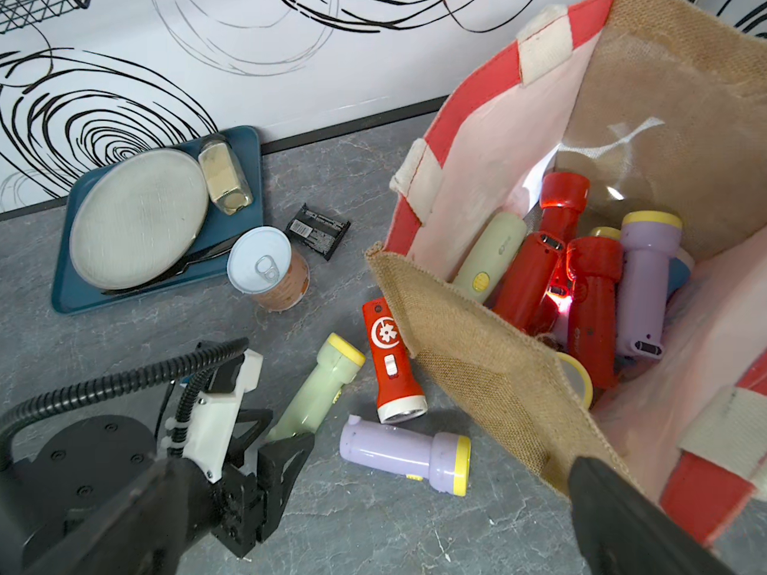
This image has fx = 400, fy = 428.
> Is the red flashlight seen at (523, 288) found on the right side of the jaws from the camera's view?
yes
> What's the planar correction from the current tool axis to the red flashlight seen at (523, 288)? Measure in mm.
Move 127 mm right and 98 mm down.
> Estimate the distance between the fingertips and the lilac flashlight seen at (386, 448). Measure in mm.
My estimate: 292 mm.
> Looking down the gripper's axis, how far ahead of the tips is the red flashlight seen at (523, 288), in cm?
It's 24.5 cm.
